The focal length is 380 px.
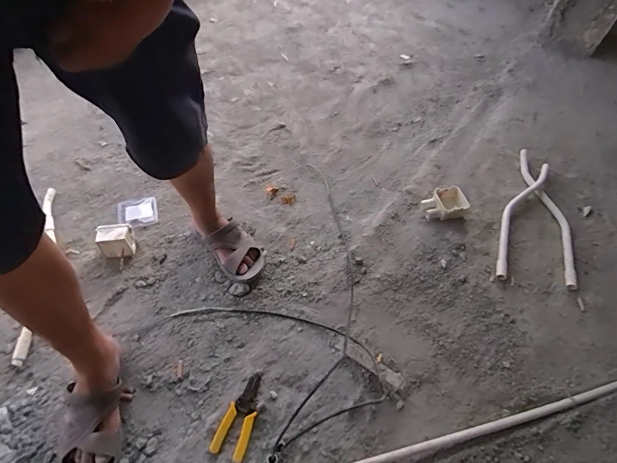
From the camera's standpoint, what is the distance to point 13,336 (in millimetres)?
859

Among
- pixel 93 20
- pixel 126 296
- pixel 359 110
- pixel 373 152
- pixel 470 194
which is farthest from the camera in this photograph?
pixel 359 110

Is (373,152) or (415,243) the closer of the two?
(415,243)

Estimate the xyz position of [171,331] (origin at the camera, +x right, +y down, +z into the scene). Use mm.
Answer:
(-318, 230, 901)

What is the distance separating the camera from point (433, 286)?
3.147ft

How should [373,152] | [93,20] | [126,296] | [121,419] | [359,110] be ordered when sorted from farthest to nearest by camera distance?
[359,110] > [373,152] > [126,296] > [121,419] > [93,20]

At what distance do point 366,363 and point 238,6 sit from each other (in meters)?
1.767

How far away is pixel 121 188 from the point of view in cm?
113.7

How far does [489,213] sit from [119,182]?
1081mm

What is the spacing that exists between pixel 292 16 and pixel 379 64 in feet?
1.719

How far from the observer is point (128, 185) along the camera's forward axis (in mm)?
1145

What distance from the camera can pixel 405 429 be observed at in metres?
0.782

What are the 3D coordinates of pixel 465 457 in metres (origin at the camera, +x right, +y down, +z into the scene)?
(0.296, 0.426, 0.747)

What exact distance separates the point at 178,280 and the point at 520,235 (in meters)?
0.915

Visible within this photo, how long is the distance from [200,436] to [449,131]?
1162 mm

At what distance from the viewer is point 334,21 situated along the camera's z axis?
180.2 centimetres

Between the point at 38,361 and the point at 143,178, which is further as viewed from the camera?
the point at 143,178

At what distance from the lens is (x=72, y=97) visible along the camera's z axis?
132.8 centimetres

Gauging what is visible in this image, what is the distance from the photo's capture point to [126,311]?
3.025ft

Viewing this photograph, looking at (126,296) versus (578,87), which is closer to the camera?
(126,296)

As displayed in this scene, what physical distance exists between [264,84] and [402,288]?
3.165 ft

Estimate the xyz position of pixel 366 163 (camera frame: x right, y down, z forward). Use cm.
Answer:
(18.9, -22.4, 124.4)

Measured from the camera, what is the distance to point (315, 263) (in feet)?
3.297
